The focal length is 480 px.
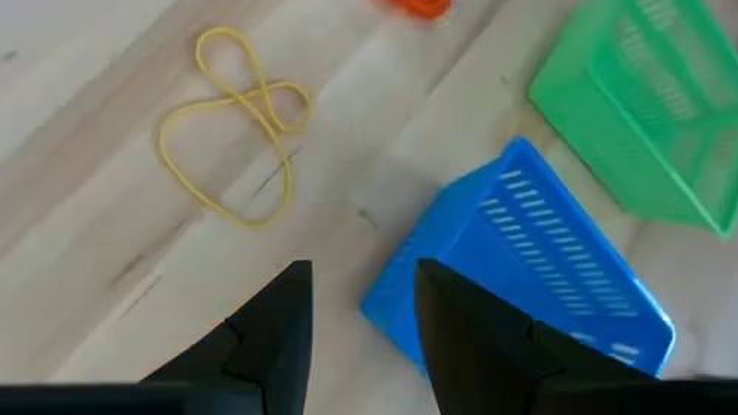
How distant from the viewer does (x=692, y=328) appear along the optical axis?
38.4 cm

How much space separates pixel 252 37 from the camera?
228 mm

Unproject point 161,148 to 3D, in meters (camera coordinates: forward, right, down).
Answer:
(0.204, -0.091, -0.026)

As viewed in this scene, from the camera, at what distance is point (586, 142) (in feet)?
1.027

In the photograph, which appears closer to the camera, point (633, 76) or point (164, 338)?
point (164, 338)

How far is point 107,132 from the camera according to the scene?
19.4 cm

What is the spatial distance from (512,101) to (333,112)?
0.409 feet

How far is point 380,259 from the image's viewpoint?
25.5 centimetres

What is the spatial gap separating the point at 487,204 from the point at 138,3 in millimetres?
201

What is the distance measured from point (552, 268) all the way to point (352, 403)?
0.138 metres

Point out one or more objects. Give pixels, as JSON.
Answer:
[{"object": "yellow rubber band", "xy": [234, 118]}]

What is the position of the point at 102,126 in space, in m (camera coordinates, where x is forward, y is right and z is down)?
(0.193, -0.112, -0.034)

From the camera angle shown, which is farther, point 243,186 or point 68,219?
point 243,186

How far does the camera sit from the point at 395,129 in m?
0.265

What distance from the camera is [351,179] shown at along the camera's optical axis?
25.0 centimetres

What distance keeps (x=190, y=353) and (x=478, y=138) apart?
0.833ft

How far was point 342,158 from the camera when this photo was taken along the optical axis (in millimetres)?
248

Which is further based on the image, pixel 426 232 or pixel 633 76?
pixel 633 76
